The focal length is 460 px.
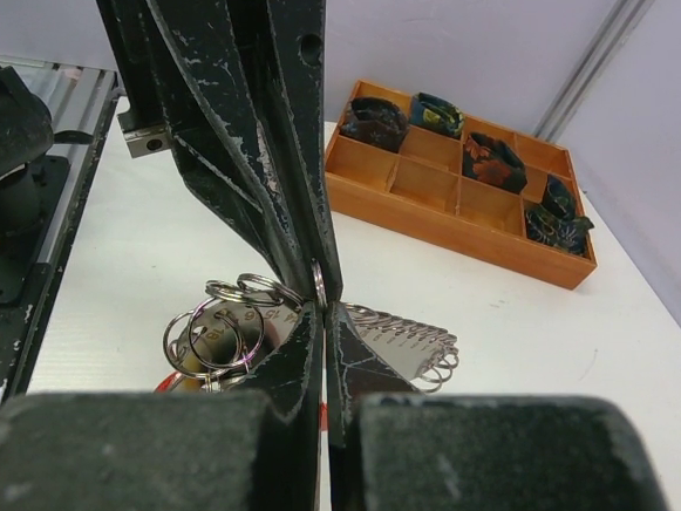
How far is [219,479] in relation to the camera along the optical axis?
0.098 ft

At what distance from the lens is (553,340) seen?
50.5 centimetres

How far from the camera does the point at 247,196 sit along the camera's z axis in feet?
0.500

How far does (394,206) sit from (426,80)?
0.310m

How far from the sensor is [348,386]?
0.263ft

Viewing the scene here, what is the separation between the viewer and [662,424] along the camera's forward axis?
0.463 metres

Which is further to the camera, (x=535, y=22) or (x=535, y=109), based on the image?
(x=535, y=109)

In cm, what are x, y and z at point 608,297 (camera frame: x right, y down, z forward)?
(33.6, 5.2, 57.5)

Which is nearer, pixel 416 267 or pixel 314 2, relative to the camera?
pixel 314 2

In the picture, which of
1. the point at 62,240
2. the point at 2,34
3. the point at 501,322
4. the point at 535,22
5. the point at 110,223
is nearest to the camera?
the point at 62,240

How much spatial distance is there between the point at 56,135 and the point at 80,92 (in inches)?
4.48

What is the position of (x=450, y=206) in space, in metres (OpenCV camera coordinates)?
(0.138, -0.061, 0.577)

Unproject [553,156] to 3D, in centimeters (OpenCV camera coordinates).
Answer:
(32.8, -15.2, 70.6)

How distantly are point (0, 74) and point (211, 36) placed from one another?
31.7 centimetres

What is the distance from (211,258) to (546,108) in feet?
2.161

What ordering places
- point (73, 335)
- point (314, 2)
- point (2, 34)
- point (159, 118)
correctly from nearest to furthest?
point (314, 2)
point (159, 118)
point (73, 335)
point (2, 34)

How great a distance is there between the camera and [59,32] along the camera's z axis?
60.1 centimetres

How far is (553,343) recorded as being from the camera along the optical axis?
50.2 cm

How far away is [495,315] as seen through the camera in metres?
0.509

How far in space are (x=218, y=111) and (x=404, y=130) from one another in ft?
1.574

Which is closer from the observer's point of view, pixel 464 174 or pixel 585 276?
pixel 585 276

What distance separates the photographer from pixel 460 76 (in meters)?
0.741

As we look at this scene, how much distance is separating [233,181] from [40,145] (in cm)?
30.7
